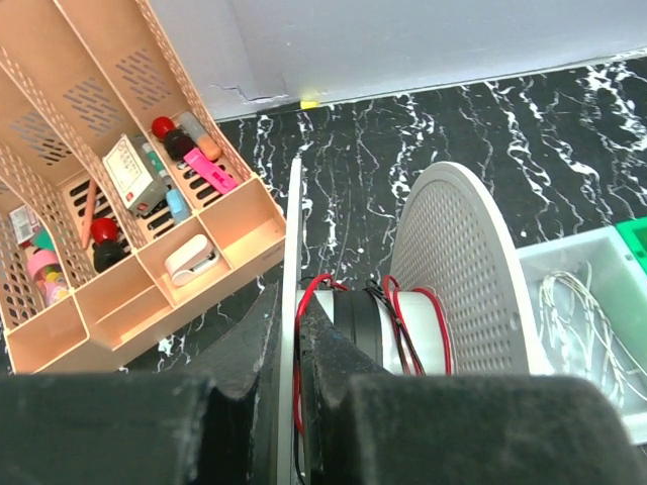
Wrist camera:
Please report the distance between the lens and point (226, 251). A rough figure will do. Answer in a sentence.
Point (226, 251) has a depth from the camera of 0.56 meters.
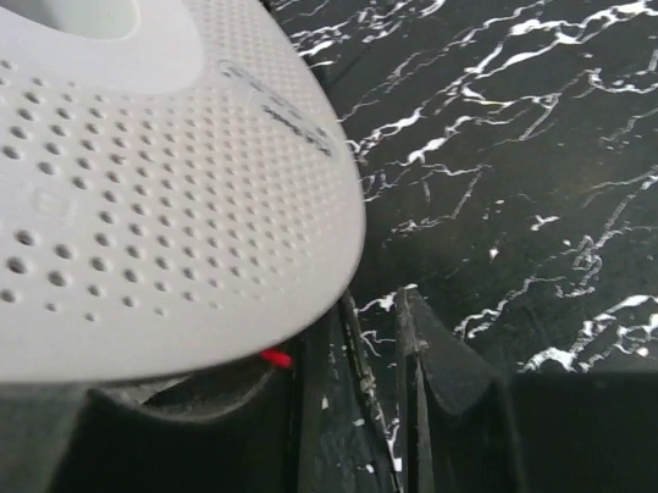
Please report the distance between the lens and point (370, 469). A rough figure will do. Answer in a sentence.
Point (370, 469) has a depth from the camera of 0.30 meters.
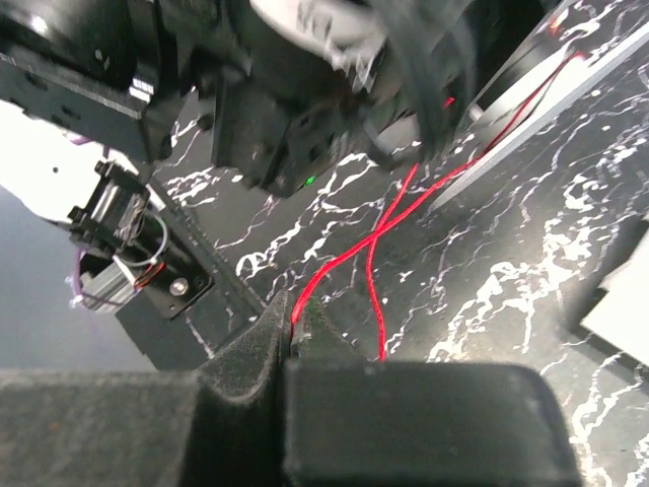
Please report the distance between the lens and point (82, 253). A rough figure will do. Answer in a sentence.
Point (82, 253) has a depth from the camera of 0.53 meters.
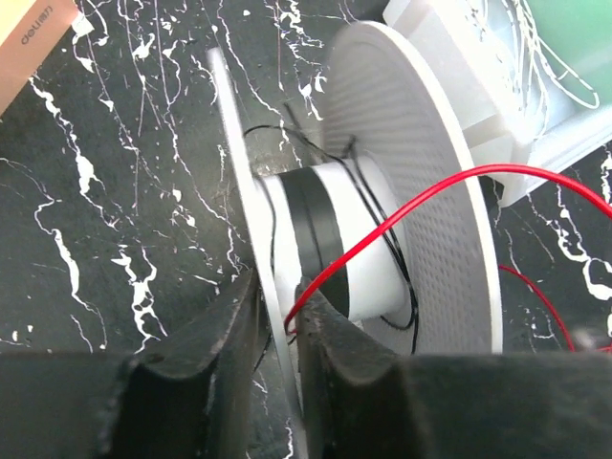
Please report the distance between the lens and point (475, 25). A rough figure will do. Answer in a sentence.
Point (475, 25) has a depth from the camera of 0.32 meters.
